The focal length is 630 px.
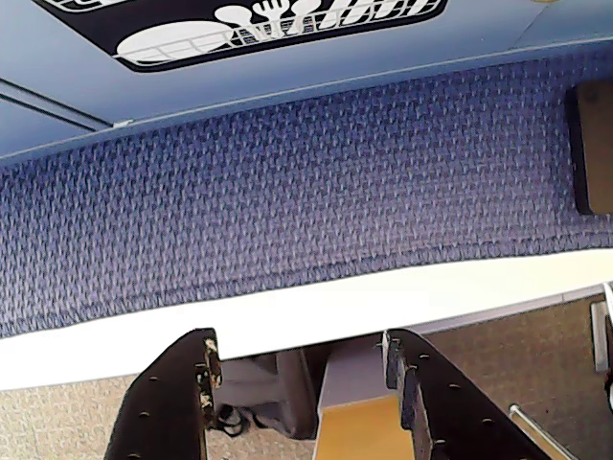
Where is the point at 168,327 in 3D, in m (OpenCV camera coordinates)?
(-0.094, 0.059, 0.367)

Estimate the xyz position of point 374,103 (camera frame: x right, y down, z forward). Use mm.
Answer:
(25, -66, 338)

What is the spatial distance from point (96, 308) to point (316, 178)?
0.478 feet

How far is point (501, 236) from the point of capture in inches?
13.46

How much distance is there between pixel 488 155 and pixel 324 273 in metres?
0.11

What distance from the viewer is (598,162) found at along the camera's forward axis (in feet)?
1.04

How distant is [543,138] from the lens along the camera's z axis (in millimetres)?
335

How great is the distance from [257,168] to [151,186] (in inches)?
2.34

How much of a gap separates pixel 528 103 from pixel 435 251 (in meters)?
0.10

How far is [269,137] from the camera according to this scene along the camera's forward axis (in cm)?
34.0

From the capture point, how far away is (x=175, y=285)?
1.142 feet

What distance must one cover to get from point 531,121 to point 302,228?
0.14 meters

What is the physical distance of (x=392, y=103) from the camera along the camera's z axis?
337 mm

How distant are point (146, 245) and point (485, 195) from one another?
189 mm

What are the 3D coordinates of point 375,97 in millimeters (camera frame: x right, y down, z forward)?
(26, -70, 338)

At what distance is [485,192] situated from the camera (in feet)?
1.11

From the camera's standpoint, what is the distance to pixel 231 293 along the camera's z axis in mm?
347

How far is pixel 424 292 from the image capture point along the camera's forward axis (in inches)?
14.34
